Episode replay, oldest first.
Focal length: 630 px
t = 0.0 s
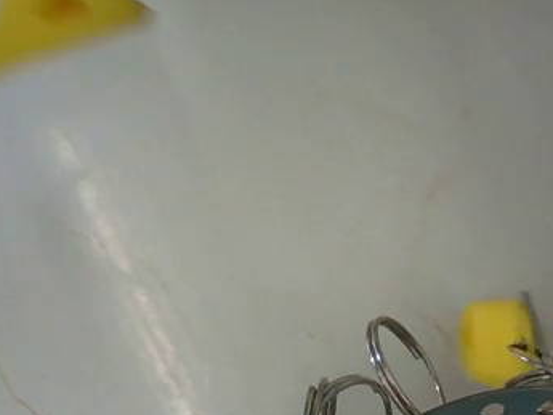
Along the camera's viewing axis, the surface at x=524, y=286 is 17.8 cm out.
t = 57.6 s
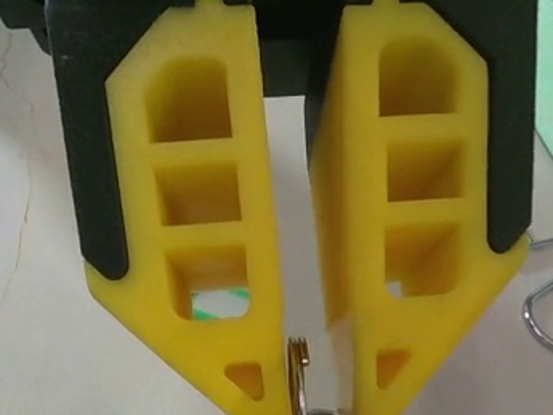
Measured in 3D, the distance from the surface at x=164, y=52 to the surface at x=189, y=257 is 2.7 cm.
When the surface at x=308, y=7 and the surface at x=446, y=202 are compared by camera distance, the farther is the surface at x=308, y=7.
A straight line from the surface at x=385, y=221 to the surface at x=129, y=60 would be 4.0 cm long.
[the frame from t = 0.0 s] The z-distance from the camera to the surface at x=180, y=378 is 19.9 cm.
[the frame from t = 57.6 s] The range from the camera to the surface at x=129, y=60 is 8.4 cm.
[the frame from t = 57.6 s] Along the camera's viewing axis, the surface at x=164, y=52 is 8.4 cm out.
